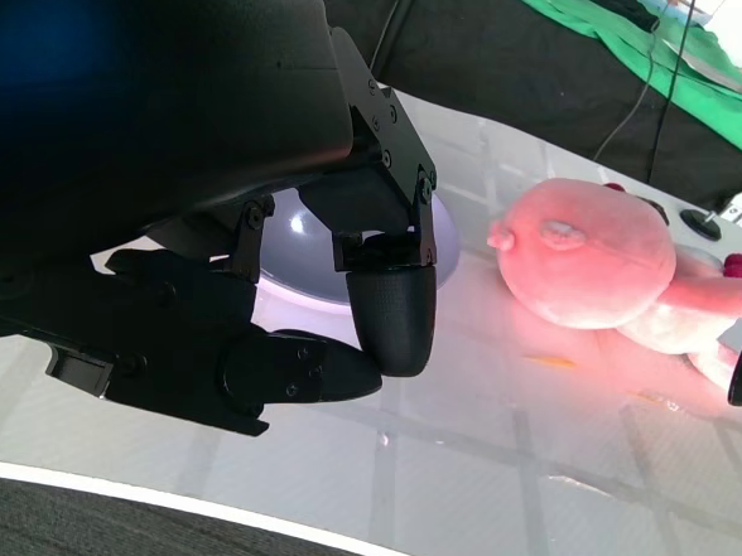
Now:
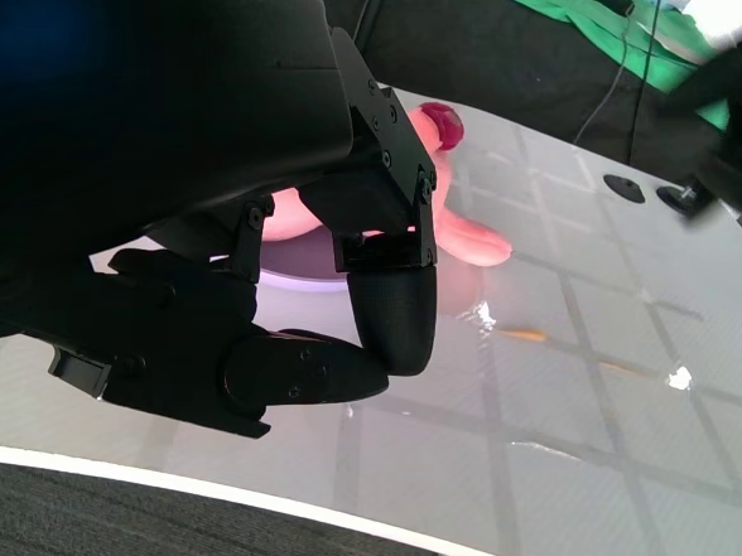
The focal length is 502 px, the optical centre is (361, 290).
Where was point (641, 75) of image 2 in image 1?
[666, 93]
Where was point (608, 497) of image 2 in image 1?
[639, 535]
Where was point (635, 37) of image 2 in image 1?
[661, 55]
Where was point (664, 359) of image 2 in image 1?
[691, 392]
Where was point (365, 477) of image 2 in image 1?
[400, 509]
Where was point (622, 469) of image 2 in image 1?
[652, 506]
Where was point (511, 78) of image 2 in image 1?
[534, 91]
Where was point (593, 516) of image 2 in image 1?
[624, 555]
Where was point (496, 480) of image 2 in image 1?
[528, 515]
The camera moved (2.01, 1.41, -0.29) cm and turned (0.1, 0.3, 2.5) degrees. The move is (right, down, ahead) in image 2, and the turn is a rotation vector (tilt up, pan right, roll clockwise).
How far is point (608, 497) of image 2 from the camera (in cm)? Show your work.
In image 1: (639, 535)
Lens distortion: small
Corrected for the turn = (639, 535) rotated by (-0.1, -0.3, -2.5) degrees = (646, 523)
Shift in x = 646 − 608 = 38 px
Pixels from centre = 646 − 361 = 285 px
Depth = (focal length × move right − pixels from centre × move ahead) / shift = (502 × 2.01 − 285 × (-0.29)) / 38 = (1009.02 − (-82.65)) / 38 = 1091.67 / 38 = 28.7 cm
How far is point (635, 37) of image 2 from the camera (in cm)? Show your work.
In image 1: (661, 55)
Lens distortion: small
Corrected for the turn = (661, 55) rotated by (-0.1, -0.3, -2.5) degrees = (647, 44)
Shift in x = 647 − 635 = 12 px
Pixels from centre = 647 − 361 = 286 px
Depth = (focal length × move right − pixels from centre × move ahead) / shift = (502 × 2.01 − 286 × (-0.29)) / 12 = (1009.02 − (-82.94)) / 12 = 1091.96 / 12 = 91.0 cm
